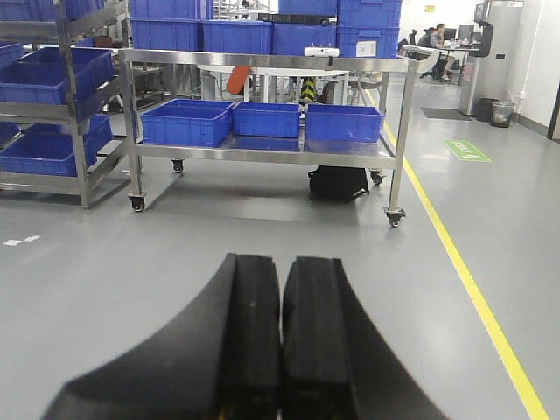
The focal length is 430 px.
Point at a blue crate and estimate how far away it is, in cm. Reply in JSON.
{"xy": [341, 122], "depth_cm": 259.4}
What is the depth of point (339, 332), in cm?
8.2
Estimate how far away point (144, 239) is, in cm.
213.4
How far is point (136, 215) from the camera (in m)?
2.376
